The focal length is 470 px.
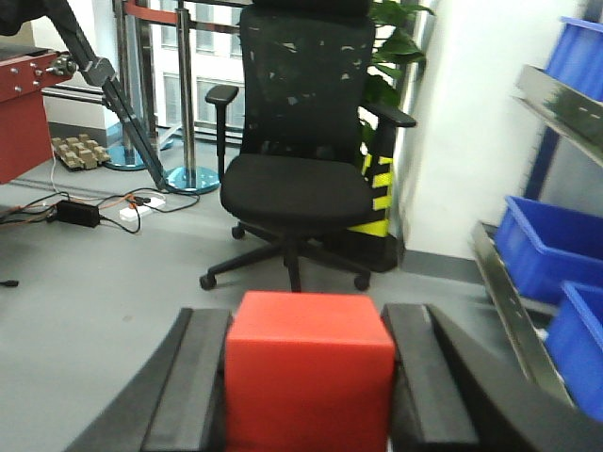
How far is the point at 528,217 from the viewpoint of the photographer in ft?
4.826

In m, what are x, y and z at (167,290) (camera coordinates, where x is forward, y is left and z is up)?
(1.680, 0.484, -0.295)

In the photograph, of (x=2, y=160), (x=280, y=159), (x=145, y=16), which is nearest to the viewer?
(x=2, y=160)

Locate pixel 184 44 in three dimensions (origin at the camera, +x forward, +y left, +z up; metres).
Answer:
(2.093, 0.525, 0.729)

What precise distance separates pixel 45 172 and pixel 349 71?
1.717m

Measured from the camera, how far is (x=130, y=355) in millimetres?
1391

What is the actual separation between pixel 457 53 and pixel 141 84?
1.468 m

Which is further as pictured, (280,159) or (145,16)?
(145,16)

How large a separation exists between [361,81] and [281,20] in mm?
352

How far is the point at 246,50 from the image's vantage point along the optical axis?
165.3 cm

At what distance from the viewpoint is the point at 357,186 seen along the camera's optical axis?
155.8 cm

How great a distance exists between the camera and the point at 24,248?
1.834 metres

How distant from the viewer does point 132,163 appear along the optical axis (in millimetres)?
2585

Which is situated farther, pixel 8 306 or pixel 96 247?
pixel 96 247

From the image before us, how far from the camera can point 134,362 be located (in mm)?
1371

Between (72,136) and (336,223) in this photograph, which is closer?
(336,223)

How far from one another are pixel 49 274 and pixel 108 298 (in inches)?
10.76

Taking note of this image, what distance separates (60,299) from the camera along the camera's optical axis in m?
1.585

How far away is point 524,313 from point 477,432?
125.6cm

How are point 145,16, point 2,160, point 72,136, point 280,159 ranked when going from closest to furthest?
point 2,160
point 280,159
point 145,16
point 72,136

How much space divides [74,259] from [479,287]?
1.583 metres

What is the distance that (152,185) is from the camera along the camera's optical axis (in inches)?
95.77

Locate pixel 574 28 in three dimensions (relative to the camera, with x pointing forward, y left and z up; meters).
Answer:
(1.195, -0.687, 0.455)
